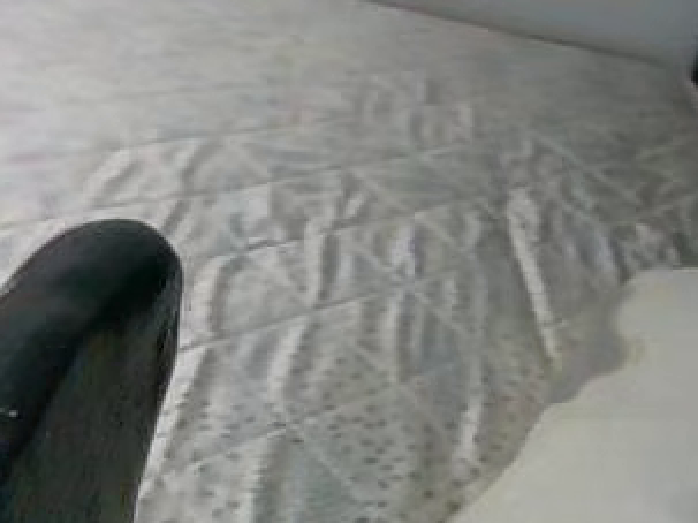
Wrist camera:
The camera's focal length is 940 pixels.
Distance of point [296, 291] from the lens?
76.8 cm
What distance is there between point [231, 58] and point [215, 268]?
42.2 cm
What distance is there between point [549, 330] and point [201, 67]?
52.1 cm
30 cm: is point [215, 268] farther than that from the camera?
yes
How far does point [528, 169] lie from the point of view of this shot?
102.1 cm
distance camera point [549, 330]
78.9 cm
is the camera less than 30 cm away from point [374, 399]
no
